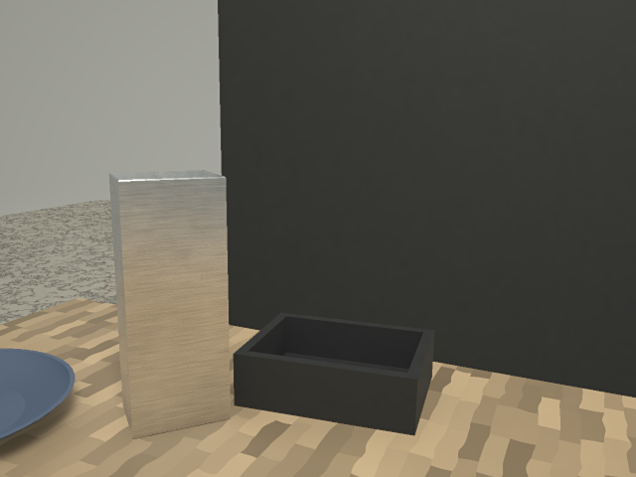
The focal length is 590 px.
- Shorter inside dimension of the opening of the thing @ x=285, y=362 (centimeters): 8.4
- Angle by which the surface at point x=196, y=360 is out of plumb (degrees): 0
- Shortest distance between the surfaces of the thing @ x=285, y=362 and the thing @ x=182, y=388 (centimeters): 0.9
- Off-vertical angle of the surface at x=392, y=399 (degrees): 0
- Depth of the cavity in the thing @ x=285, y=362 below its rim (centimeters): 3.4
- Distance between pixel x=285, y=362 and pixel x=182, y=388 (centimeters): 7.5
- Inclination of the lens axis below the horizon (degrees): 12
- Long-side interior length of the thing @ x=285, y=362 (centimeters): 12.2
